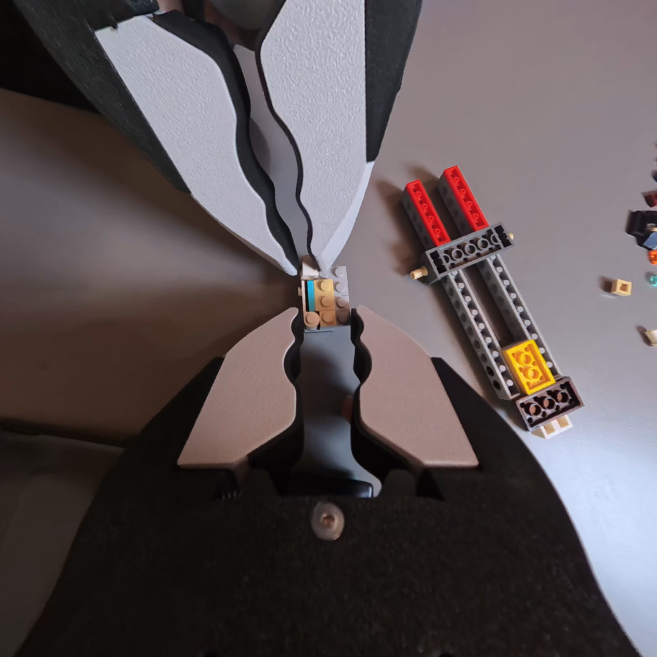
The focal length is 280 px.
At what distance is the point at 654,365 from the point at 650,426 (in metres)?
0.035

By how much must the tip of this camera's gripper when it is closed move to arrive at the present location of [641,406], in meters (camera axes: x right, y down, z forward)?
(0.177, 0.052, 0.011)

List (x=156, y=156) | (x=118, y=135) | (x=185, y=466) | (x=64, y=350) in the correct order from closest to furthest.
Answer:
(x=185, y=466) < (x=156, y=156) < (x=64, y=350) < (x=118, y=135)

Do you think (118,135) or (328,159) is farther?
(118,135)

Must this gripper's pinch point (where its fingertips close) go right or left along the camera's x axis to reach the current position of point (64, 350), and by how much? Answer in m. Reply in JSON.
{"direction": "left", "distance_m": 0.140}

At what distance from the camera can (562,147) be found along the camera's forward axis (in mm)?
178

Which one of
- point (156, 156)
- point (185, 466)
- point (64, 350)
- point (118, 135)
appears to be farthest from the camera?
point (118, 135)

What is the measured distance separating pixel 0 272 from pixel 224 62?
17.6 centimetres

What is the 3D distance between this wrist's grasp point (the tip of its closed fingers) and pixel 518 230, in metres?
0.130

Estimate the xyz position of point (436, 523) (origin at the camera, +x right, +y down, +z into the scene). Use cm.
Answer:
(1.9, 3.5, 4.9)

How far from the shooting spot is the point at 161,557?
0.045 m

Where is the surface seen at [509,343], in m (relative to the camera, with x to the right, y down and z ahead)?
(0.103, 0.008, 0.158)

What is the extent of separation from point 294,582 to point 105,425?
5.84 inches

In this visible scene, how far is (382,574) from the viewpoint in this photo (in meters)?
0.043

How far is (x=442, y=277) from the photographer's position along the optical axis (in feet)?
0.499

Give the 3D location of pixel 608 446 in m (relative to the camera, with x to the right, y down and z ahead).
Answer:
(0.153, 0.065, 0.151)

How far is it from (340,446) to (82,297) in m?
0.163

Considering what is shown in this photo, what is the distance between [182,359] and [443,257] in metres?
0.151

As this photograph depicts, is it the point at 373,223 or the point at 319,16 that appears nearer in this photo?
the point at 319,16

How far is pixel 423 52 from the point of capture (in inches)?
7.28

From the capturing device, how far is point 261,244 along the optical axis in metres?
0.114

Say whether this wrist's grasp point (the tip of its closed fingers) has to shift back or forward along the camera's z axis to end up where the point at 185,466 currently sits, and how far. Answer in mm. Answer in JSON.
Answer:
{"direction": "back", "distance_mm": 82}

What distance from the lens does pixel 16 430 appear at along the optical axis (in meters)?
0.131

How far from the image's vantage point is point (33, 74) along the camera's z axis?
0.157 meters

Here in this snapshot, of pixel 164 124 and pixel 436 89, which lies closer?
pixel 164 124

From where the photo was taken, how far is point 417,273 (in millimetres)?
154

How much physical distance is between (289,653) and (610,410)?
20.1 centimetres
